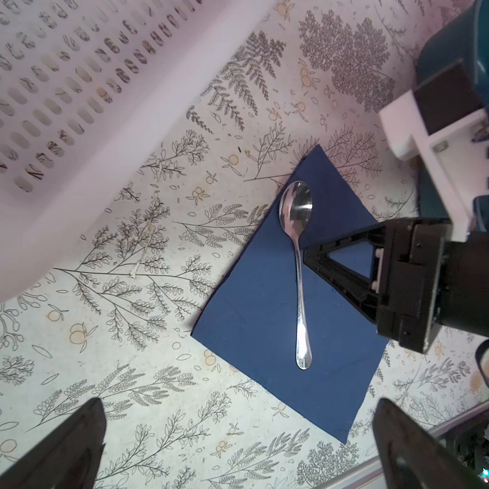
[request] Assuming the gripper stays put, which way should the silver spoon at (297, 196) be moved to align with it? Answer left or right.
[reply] left
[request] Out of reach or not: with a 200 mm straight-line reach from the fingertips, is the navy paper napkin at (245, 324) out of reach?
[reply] no
